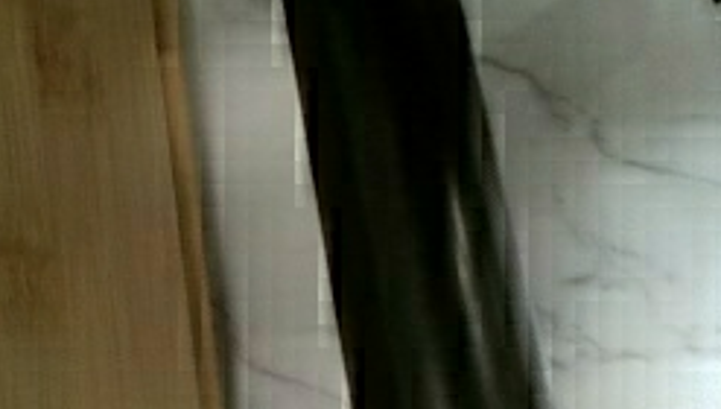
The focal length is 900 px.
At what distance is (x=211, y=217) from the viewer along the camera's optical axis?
0.652 feet

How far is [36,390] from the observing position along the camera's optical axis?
0.400ft

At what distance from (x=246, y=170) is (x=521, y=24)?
0.222 ft

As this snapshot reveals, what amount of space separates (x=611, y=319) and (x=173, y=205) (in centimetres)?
8.9

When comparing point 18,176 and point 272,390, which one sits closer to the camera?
point 18,176

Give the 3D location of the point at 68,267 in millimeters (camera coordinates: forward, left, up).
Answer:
(136, 45, -10)

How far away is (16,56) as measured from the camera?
131 mm

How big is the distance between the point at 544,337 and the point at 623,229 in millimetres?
27

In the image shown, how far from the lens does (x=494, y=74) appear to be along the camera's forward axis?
194mm

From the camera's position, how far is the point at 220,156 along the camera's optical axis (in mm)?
201

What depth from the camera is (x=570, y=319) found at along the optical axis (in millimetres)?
183

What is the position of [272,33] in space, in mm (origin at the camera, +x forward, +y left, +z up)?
(205, 20, 39)

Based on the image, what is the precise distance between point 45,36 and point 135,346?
5.4 cm

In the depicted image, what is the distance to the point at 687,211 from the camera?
183 mm

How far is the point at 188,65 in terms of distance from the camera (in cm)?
20.5

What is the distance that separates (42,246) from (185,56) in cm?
8.6

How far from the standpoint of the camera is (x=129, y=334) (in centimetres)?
15.2

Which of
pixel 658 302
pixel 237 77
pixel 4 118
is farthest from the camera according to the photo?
pixel 237 77

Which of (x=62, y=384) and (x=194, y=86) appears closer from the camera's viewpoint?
(x=62, y=384)

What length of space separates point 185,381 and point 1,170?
6.2 centimetres

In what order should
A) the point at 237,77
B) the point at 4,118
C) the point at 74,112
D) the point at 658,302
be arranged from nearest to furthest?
the point at 4,118 → the point at 74,112 → the point at 658,302 → the point at 237,77

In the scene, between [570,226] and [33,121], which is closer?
[33,121]

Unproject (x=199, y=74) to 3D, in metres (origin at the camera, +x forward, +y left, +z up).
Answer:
(0.204, 0.037, 0.030)
